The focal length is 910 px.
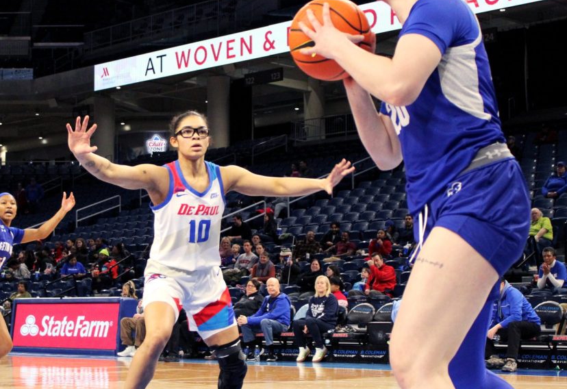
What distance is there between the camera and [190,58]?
93.4ft

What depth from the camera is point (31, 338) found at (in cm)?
1803

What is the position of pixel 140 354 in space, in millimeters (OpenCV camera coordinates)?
(-832, 932, 5296)

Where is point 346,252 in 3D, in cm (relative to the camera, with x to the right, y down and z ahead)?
(118, 109, 1726)

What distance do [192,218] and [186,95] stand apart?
109 ft

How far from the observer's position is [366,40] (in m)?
3.35

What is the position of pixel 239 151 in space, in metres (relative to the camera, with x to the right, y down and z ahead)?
(-1.43, -1.41, 29.57)

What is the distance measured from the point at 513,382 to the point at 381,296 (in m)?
4.13

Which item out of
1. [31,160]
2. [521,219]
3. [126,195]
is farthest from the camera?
[31,160]

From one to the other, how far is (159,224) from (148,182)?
11.0 inches

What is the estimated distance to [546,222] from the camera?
15.0m

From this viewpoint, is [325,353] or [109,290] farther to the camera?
[109,290]

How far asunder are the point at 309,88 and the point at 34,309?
17.0 meters

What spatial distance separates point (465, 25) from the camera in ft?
9.40

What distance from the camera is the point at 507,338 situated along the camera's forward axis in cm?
1211

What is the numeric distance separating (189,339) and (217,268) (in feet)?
32.0

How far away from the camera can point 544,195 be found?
17148 millimetres

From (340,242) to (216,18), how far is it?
1383 centimetres

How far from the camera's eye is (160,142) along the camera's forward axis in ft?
135

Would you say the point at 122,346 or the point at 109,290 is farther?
the point at 109,290

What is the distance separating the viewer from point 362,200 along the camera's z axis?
70.0 ft

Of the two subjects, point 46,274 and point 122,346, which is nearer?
point 122,346

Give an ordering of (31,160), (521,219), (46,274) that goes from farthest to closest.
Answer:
(31,160), (46,274), (521,219)
